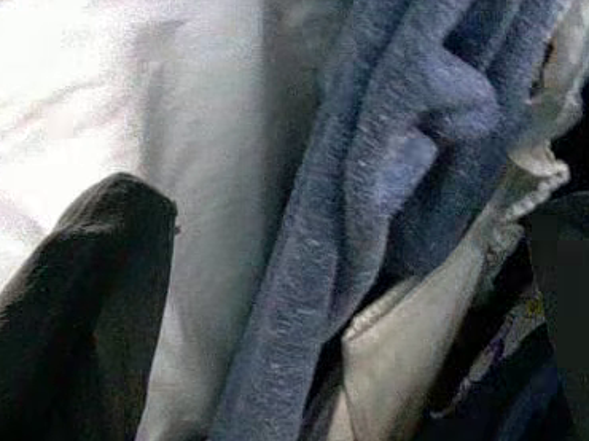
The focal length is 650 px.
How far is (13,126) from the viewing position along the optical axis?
0.595 feet

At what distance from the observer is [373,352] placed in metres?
0.211

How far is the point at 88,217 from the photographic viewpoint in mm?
82

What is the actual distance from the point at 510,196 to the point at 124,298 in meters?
0.127

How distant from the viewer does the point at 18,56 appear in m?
0.176

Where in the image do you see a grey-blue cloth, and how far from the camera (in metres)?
(414, 142), 0.123 metres

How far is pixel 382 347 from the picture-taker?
21.1cm

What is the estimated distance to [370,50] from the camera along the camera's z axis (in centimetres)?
11.8

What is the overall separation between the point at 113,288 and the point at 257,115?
202 millimetres

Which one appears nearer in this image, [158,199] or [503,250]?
[158,199]

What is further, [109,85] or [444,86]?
[109,85]

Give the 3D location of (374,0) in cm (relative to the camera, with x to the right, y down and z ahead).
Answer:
(1.4, -3.9, 11.4)

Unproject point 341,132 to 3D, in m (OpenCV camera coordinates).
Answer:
(0.009, -0.017, 0.127)

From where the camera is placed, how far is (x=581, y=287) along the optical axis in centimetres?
8.6

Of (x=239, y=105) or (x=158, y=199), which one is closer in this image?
(x=158, y=199)

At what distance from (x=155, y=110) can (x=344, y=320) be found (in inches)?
4.10

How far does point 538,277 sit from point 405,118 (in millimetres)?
37

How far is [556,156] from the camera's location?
0.167 meters
